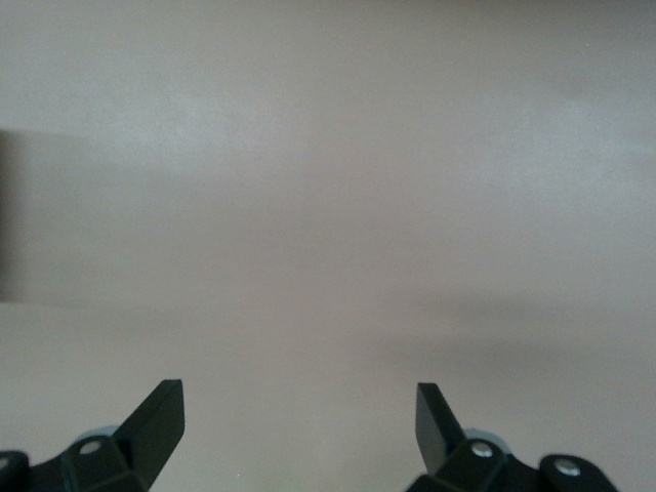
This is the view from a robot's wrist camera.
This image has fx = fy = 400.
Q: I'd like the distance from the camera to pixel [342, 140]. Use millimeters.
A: 554 millimeters
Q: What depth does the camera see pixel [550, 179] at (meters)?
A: 0.557 meters
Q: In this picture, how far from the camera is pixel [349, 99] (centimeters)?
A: 54.6 centimeters
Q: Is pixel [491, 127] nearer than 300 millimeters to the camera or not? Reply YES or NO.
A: NO
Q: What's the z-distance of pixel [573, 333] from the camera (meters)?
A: 0.585 meters
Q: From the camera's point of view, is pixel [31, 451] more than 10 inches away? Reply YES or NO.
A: YES
